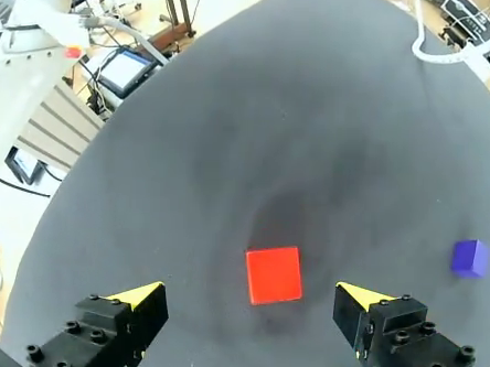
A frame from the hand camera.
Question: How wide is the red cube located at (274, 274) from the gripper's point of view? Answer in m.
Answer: 0.030

